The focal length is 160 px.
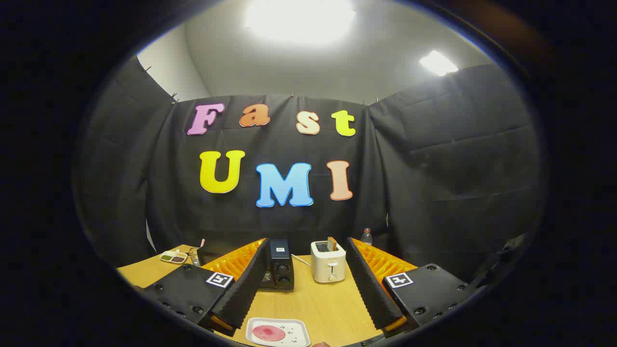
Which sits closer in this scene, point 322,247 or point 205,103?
point 322,247

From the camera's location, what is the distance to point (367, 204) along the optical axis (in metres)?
1.00

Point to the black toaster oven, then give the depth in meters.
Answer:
(280, 264), 0.426 meters

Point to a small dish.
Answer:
[173,257]

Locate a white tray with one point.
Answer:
(295, 329)

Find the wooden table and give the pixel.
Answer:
(327, 303)

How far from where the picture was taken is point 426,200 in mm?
666

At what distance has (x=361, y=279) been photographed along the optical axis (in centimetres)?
8.6

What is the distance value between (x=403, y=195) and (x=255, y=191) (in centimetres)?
88.5

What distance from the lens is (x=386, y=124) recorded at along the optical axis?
0.97m

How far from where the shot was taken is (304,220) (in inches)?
36.37

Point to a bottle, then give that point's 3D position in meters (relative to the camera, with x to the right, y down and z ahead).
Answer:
(366,237), at (0.251, 0.330, 0.642)

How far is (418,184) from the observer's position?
2.390 feet

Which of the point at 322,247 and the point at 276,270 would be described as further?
the point at 322,247

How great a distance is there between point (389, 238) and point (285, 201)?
72.4 cm

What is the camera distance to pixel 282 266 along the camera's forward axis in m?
0.42

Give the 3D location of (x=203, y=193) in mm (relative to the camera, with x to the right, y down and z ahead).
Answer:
(-688, 125, 790)

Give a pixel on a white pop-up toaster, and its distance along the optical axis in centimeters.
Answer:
[328,263], 48.3 centimeters

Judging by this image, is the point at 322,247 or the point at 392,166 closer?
the point at 322,247

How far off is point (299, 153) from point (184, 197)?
86.0 cm

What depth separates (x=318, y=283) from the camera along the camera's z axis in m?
0.51

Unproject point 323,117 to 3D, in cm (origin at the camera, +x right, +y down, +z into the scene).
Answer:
(7.8, -50.7, 110.1)

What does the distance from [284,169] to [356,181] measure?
499 mm
